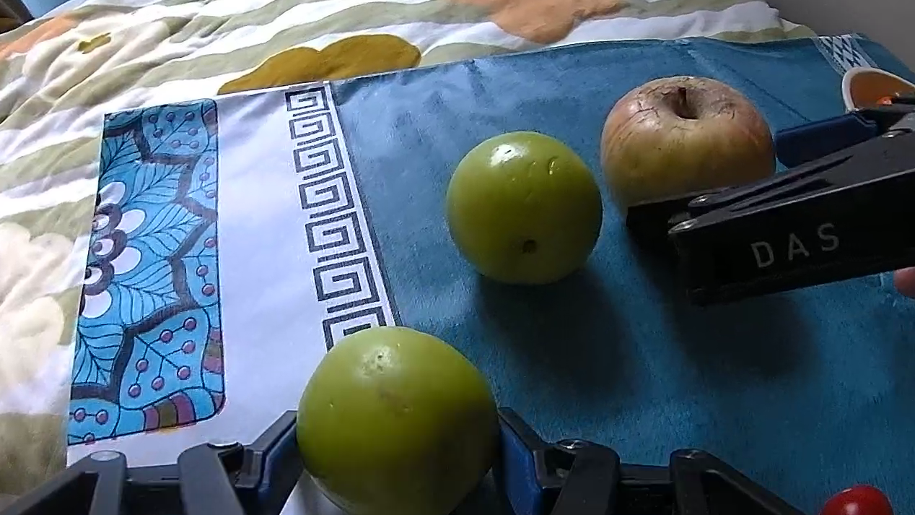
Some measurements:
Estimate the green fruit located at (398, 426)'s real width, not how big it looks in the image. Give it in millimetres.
48 mm
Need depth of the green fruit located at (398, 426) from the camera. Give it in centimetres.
12 cm
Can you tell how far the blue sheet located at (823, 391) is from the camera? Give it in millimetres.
162 mm
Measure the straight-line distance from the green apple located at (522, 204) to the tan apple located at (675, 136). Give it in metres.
0.06 m
